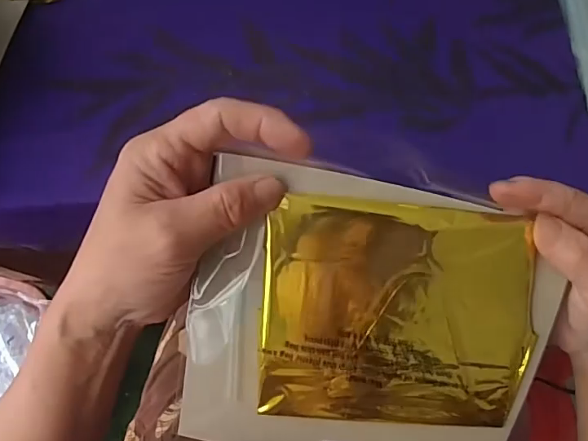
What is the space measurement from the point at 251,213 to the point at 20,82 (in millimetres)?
215

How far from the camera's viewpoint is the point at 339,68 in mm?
329

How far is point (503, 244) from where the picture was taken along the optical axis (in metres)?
0.239

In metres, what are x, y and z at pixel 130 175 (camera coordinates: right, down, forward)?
(-0.072, -0.021, 0.215)

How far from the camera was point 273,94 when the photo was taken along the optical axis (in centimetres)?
32.2

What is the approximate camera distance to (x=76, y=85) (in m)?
0.313

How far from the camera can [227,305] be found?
254mm

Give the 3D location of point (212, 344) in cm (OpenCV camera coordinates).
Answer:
(-4.4, 6.6, 25.9)

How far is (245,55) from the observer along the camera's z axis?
1.075ft

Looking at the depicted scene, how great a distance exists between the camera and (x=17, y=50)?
31.4 centimetres

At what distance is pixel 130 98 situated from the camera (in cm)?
31.6

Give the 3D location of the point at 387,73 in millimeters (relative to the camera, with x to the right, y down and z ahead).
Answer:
(63, -102, 330)

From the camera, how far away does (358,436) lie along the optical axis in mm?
267
